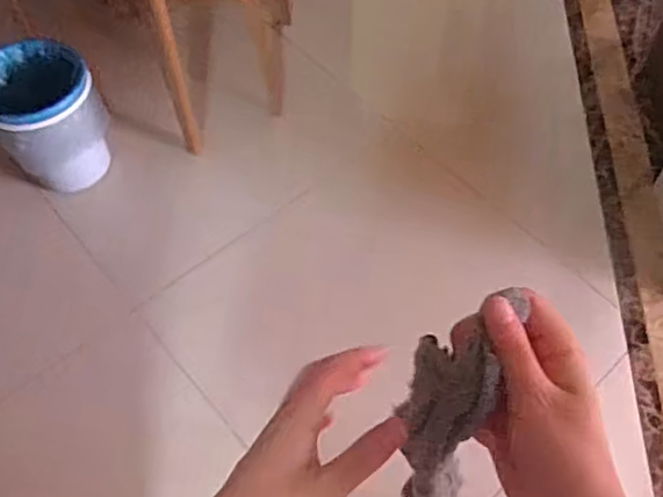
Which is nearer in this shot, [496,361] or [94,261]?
[496,361]

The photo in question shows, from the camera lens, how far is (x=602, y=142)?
1.671m

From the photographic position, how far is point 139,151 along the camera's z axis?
174.7 centimetres

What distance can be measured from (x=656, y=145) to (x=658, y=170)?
7.6 cm

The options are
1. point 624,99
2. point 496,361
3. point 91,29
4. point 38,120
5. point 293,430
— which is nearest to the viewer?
point 496,361

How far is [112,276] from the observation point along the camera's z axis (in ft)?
5.858

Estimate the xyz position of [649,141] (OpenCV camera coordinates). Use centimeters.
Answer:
(80.5, -27.2, 160.0)

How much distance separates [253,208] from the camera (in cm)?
184.5

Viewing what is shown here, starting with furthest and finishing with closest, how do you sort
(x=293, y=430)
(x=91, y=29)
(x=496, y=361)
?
(x=91, y=29) → (x=293, y=430) → (x=496, y=361)

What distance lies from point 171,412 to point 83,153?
625 mm

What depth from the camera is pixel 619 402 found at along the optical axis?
131.8 centimetres

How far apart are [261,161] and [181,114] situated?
330 mm

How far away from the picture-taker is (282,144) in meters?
1.816

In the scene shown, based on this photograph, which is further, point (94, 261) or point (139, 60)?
point (94, 261)

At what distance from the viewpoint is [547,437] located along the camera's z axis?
30.3cm

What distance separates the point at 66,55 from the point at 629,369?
1372mm

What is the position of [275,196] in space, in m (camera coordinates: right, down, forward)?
(-0.153, -0.144, 1.850)

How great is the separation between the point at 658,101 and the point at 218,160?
114.4 cm

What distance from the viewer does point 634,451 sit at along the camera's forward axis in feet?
4.129

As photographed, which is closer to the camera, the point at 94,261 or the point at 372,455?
the point at 372,455

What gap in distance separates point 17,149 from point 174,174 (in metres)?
0.417

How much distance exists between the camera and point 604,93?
1.753 meters

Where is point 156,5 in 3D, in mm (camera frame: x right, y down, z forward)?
(-329, -459, 1263)
